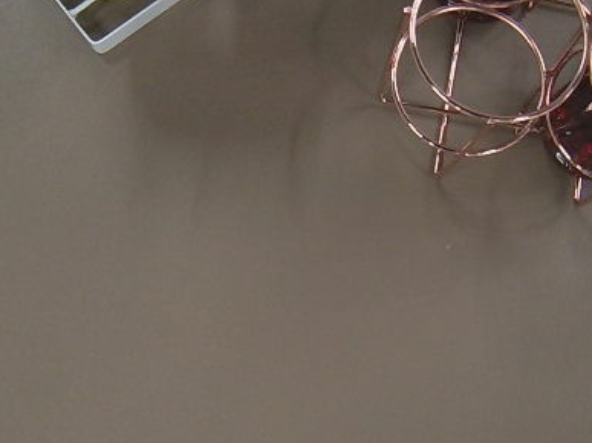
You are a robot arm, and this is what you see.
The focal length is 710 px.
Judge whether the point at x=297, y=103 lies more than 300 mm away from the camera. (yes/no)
Yes

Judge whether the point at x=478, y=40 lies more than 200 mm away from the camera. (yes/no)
Yes

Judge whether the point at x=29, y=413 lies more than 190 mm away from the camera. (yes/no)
Yes

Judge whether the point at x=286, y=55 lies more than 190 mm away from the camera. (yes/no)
Yes

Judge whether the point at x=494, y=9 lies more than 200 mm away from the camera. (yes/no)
Yes

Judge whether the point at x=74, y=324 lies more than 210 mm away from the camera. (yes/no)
Yes

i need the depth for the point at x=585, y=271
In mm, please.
441 mm

